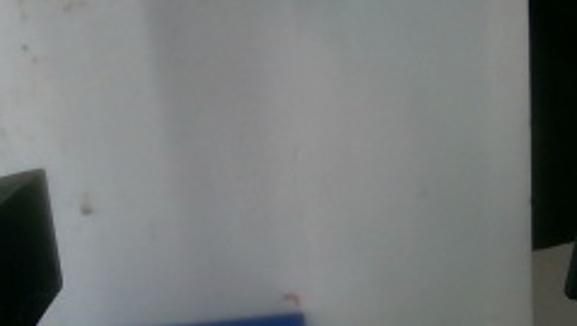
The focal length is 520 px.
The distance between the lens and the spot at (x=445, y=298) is 32 cm.
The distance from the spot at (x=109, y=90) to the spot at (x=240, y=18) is 8 cm.
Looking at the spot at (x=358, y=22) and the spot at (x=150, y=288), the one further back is the spot at (x=150, y=288).
